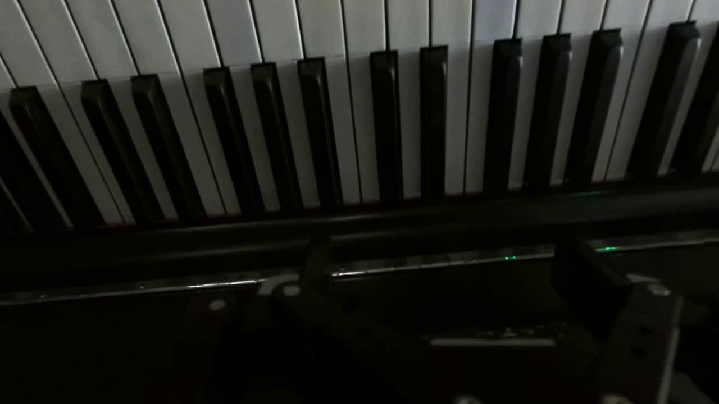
- Let me know the depth of the keys @ (365, 33). In centimetres, please. Spell it out.
- Twenty-two centimetres.
- Let me know the depth of pixel (360, 288). In centimetres, please. Spell it out.
- Twenty-seven centimetres.
- Let me know the depth of pixel (72, 373). In centimetres, please. Spell it out.
- Twenty-five centimetres.
- Let me know the depth of pixel (477, 265). In centimetres, please. Spell it out.
- Twenty-seven centimetres.
- Let me know the depth of pixel (46, 246). In centimetres, please. Spell it out.
- Twenty-seven centimetres.
- Let me know the depth of pixel (295, 249). In centimetres, please. Spell it out.
- Twenty-seven centimetres.
- Based on this photo, what's the distance between pixel (659, 255) and the keys @ (365, 33), in centimetres? Spell it out.
- Twenty-three centimetres.
